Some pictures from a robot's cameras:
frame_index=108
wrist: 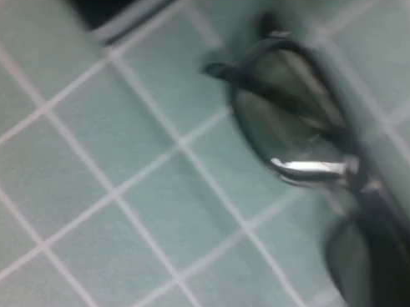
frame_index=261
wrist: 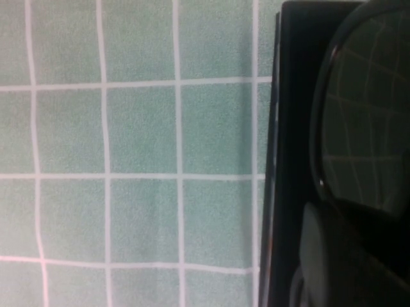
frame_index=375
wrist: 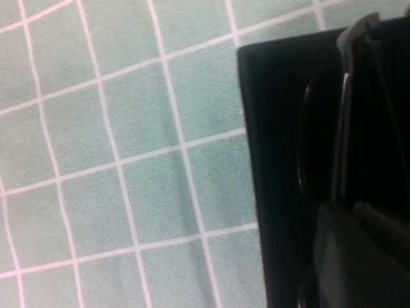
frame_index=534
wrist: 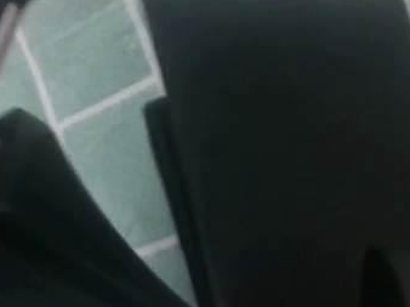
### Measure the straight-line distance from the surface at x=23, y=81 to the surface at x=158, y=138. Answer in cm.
8.1 cm

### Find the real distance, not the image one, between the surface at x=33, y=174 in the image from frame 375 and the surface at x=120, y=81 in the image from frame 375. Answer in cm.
7.8 cm

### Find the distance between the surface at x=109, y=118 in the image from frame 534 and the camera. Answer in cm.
23.8 cm

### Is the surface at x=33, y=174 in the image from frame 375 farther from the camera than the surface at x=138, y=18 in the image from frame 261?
Yes

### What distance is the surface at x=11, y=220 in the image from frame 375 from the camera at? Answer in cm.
23.9 cm

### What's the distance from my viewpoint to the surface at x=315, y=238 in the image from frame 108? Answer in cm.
23.4 cm

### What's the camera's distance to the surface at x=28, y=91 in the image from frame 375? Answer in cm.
23.4 cm

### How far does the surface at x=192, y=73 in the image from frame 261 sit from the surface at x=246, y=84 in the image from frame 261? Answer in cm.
2.8 cm

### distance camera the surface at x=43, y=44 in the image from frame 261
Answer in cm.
20.9 cm

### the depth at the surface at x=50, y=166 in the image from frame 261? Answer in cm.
21.6 cm

